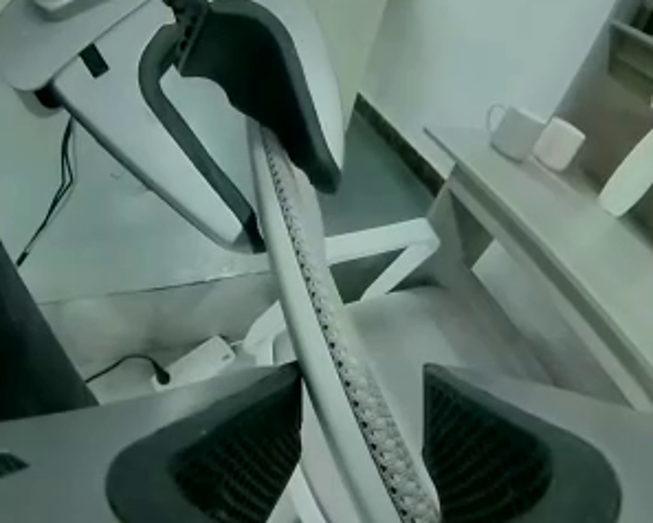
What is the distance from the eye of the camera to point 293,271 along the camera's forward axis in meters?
0.13

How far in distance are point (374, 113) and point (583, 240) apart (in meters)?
1.20

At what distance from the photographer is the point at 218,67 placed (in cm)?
15.3

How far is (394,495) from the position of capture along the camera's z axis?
92mm

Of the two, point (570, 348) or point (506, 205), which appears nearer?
point (506, 205)

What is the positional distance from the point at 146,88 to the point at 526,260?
0.54 m

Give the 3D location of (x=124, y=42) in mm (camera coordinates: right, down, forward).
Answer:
(-74, -73, 93)

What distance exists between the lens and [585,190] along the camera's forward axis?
1.880ft

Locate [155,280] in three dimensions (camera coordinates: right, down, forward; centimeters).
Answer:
(-39.8, 5.1, 74.4)

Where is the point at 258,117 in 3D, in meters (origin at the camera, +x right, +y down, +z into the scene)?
(-0.035, -0.071, 0.155)

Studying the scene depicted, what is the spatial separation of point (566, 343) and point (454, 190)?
0.56 meters

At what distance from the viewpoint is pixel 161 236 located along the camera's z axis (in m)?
0.82

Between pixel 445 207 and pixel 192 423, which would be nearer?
pixel 192 423

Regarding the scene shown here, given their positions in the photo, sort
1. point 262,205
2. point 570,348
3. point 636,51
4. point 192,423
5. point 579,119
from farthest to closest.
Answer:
point 570,348 > point 579,119 > point 636,51 > point 262,205 > point 192,423

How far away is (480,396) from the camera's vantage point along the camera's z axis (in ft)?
0.29

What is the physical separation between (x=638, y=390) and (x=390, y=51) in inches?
57.12

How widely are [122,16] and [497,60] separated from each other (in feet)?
3.52

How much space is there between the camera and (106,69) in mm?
94

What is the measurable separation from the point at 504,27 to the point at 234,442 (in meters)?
1.14

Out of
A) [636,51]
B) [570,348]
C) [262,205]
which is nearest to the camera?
[262,205]

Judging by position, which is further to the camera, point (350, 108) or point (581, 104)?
point (350, 108)

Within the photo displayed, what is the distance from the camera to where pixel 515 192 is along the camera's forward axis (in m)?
0.49

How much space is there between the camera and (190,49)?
0.448 ft
